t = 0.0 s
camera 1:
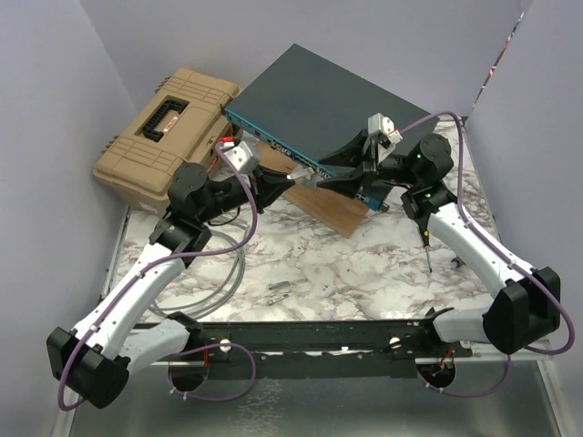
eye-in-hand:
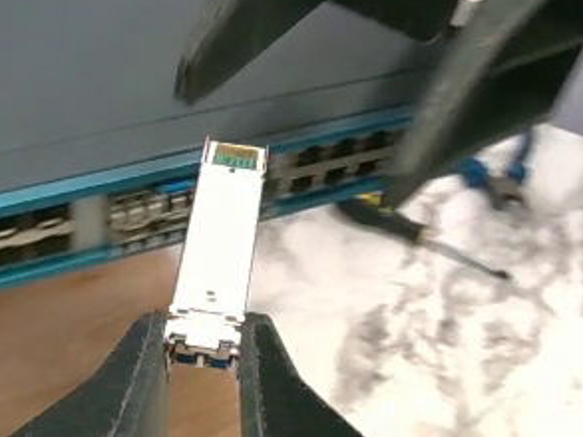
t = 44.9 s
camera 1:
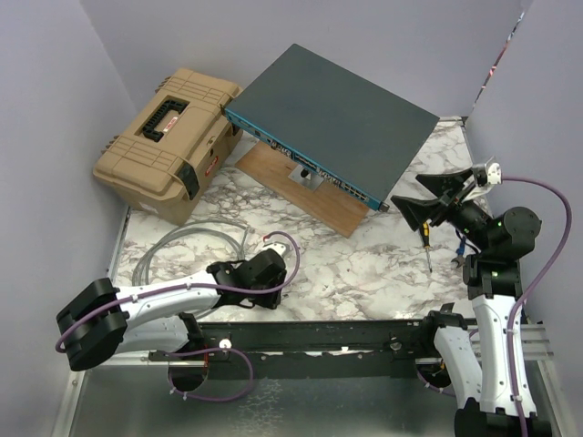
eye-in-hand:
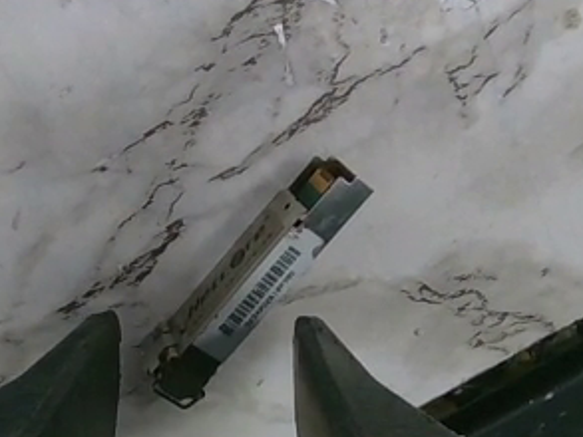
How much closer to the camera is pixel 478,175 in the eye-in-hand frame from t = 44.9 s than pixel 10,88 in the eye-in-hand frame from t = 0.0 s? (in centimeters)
8 centimeters
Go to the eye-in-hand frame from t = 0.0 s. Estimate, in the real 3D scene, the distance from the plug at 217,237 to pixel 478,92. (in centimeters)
7 centimeters
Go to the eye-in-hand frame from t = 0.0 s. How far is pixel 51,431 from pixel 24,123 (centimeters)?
17 centimeters
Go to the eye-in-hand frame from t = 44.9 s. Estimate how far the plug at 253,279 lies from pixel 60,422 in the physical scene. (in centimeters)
6 centimeters
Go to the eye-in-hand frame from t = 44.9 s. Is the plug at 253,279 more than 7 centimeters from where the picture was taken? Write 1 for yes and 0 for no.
1
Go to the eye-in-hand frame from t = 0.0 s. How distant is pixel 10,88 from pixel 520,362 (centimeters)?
44 centimeters
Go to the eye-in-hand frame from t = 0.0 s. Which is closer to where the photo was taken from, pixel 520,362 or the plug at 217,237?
the plug at 217,237
